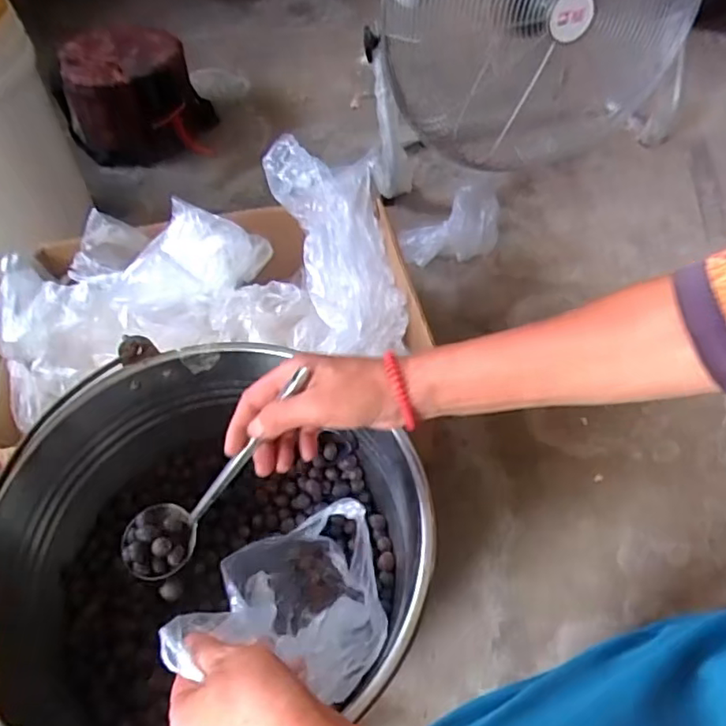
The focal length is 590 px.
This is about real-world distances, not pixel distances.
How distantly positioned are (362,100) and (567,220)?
2.047 feet

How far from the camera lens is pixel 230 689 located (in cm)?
29.1

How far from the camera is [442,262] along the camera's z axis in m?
1.017

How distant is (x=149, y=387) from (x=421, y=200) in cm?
76.5

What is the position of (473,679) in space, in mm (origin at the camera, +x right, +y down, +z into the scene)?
(119, 342, 636)

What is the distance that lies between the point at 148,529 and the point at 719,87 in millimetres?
1515

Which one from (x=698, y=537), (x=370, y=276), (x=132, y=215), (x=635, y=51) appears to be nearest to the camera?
(x=370, y=276)

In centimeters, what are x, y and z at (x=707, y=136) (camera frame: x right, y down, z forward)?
(72.8, -47.9, 124.6)

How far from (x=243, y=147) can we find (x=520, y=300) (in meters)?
0.729

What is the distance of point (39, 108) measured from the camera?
94.9 cm

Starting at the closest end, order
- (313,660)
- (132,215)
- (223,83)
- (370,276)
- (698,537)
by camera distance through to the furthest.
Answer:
(313,660) → (370,276) → (698,537) → (132,215) → (223,83)

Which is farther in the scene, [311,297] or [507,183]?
[507,183]

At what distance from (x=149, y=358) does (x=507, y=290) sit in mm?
667

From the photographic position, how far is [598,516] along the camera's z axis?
739 mm

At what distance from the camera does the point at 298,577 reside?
1.776 feet

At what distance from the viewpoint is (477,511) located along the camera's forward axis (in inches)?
28.19

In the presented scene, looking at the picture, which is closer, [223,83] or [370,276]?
[370,276]

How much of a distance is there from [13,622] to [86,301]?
334mm

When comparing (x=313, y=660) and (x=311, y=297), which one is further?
(x=311, y=297)

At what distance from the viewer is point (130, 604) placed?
1.668 feet

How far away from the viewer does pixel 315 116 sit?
1429 mm

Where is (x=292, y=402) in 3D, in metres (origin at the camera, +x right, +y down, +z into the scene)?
(-0.046, 0.025, 0.383)

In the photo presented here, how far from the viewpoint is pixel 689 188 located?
46.23 inches
